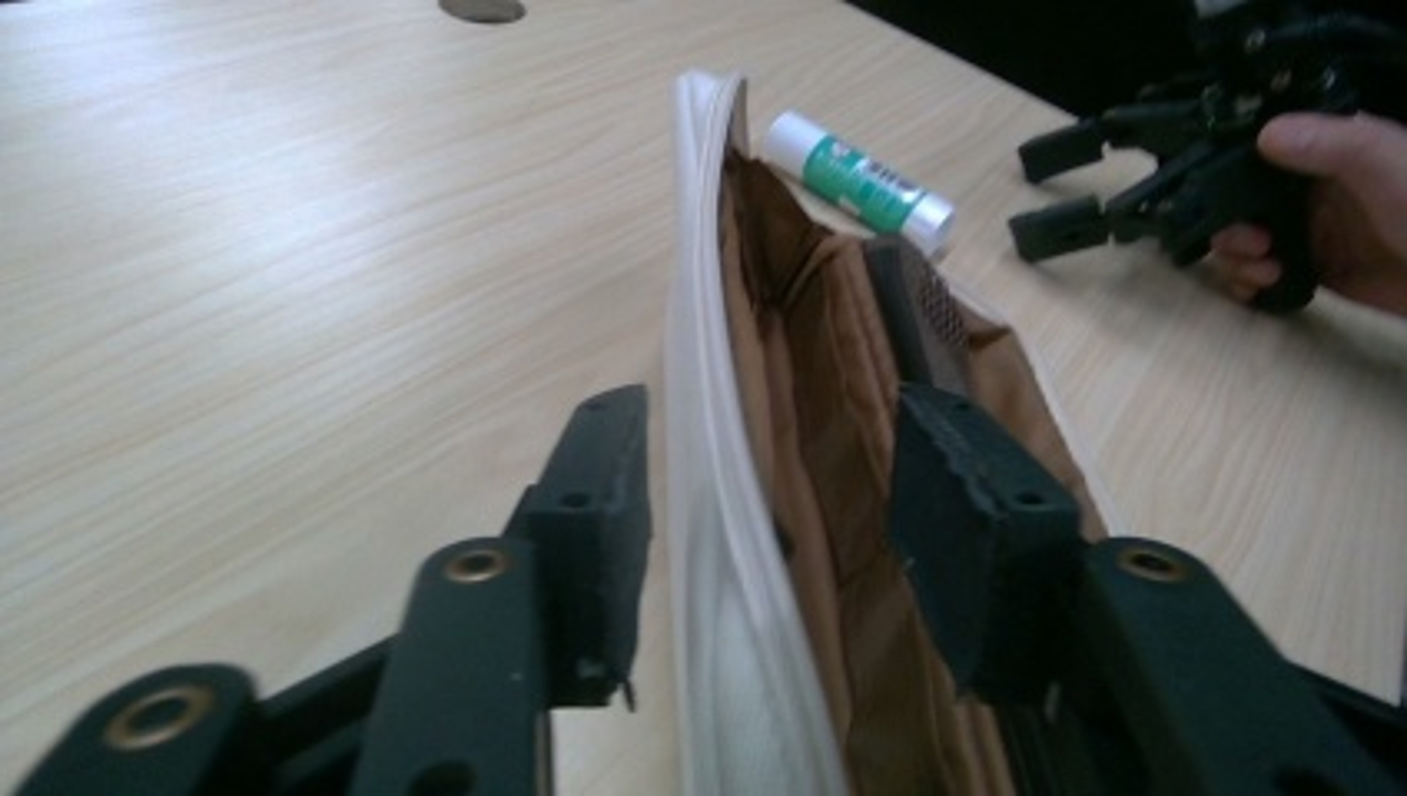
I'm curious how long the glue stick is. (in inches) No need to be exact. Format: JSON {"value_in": 4}
